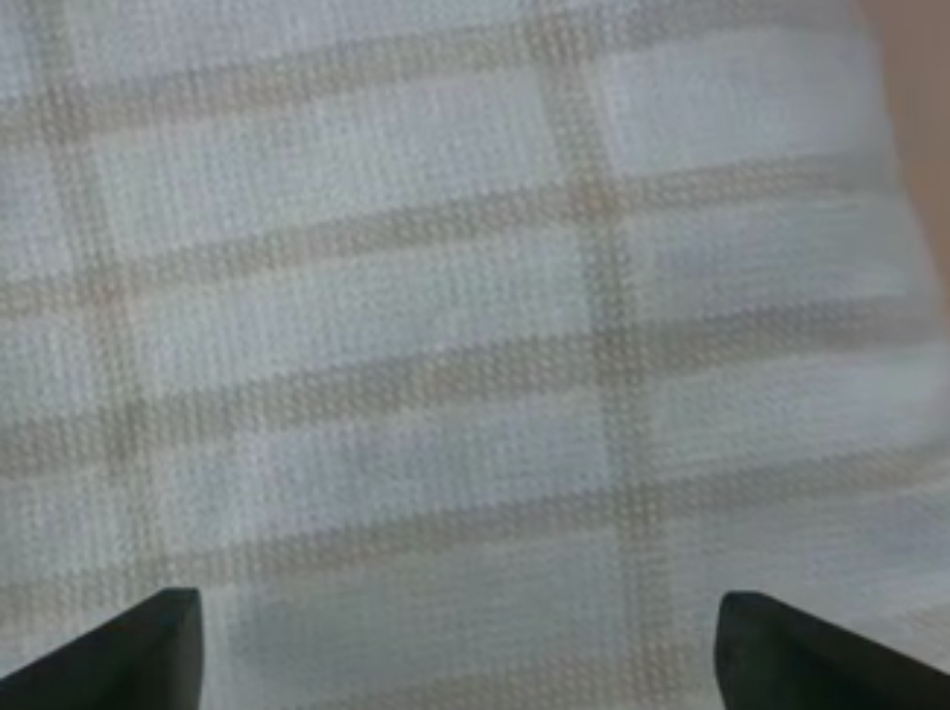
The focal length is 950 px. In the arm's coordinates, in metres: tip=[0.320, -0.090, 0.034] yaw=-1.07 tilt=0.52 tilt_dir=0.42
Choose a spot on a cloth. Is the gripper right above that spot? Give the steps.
Cloth: at (314, 270)
Where the gripper would land: (456, 630)
Error right in the picture ~ -0.017 m
Error up in the picture ~ 0.044 m
Picture right, in the arm's axes = (cos(yaw), sin(yaw)) = (cos(-1.07), sin(-1.07)) = (0.480, -0.877)
Picture up, in the arm's axes = (-sin(yaw), cos(yaw)) = (0.877, 0.480)
Move = error right * picture right + error up * picture up = -0.017 * (0.480, -0.877) + 0.044 * (0.877, 0.480) = (0.030, 0.036) m
Goal = tip + move = (0.320, -0.090) + (0.030, 0.036) = (0.350, -0.054) m
Length of the move = sqrt(0.030**2 + 0.036**2) = 0.047 m
Lined up (within 0.02 m)? 0.047 >= 0.02, so no
